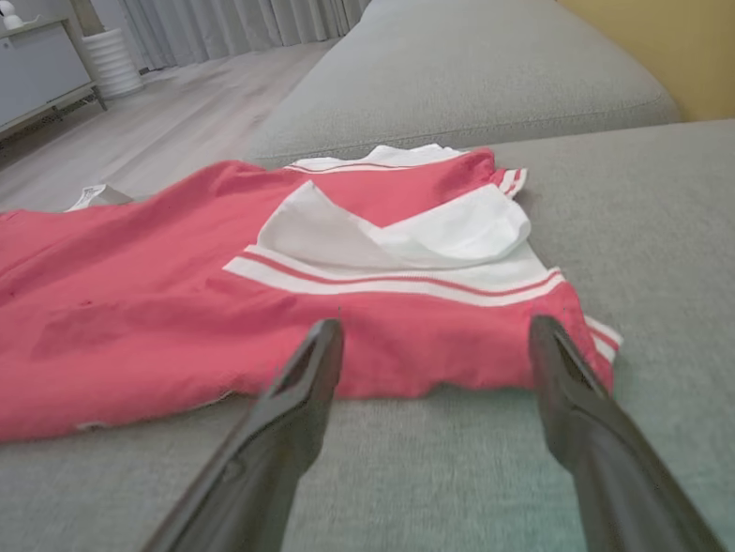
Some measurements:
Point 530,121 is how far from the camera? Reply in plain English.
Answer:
From where the picture was taken, point 530,121 is about 51.3 centimeters away.
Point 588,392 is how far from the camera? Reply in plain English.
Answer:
From where the picture was taken, point 588,392 is about 7.7 centimeters away.
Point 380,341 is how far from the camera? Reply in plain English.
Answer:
From where the picture was taken, point 380,341 is about 17.2 centimeters away.
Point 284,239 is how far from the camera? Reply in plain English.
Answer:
From where the picture was taken, point 284,239 is about 22.5 centimeters away.
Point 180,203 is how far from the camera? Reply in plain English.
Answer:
From where the picture was taken, point 180,203 is about 33.9 centimeters away.
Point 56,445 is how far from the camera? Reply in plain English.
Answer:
From where the picture was taken, point 56,445 is about 19.8 centimeters away.
